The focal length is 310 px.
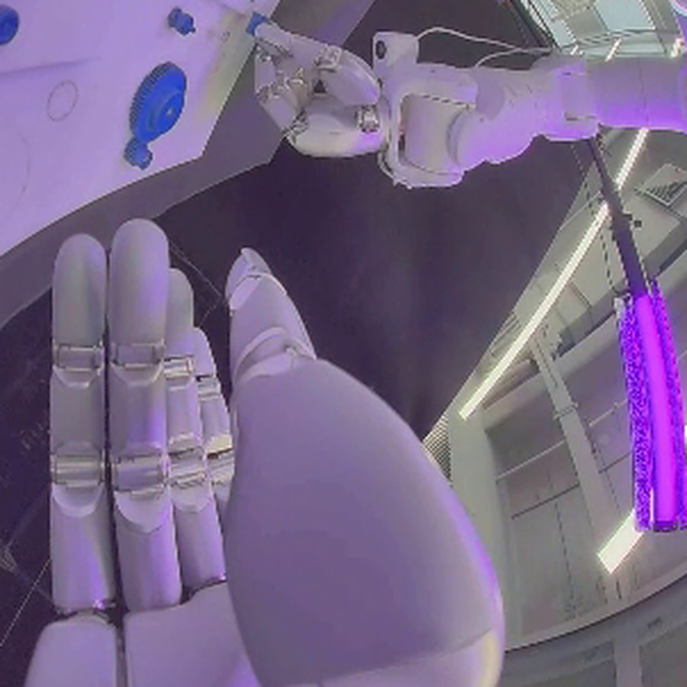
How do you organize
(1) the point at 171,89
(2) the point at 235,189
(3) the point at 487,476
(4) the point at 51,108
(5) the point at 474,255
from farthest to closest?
(3) the point at 487,476
(5) the point at 474,255
(2) the point at 235,189
(1) the point at 171,89
(4) the point at 51,108

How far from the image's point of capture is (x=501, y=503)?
2.480 meters

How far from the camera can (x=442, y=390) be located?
1.382 metres

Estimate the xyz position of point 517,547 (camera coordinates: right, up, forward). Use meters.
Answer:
(1.622, -1.369, 2.300)

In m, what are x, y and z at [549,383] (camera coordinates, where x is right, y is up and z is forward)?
(1.898, -0.231, 2.515)

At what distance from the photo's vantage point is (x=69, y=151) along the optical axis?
0.471ft

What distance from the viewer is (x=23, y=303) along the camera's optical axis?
16.8 centimetres

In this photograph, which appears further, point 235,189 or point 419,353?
point 419,353

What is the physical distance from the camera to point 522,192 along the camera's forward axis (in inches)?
44.22

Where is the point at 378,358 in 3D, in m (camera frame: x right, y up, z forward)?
(0.147, -0.048, 1.280)

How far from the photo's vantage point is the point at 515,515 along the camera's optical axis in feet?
8.177

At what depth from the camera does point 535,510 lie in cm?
238.6

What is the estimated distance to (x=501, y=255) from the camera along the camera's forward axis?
3.947 feet

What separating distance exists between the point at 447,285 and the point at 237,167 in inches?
35.45

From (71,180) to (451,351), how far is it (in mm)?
1342

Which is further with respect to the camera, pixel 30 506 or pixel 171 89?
pixel 30 506

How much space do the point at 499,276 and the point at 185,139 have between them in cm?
125.1

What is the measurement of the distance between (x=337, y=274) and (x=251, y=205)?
36.8cm

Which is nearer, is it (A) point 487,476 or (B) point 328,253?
(B) point 328,253

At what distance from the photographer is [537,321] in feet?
7.271

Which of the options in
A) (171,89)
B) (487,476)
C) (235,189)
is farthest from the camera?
(487,476)

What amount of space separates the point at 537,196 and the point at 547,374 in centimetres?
188.7

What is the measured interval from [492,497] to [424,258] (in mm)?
2029
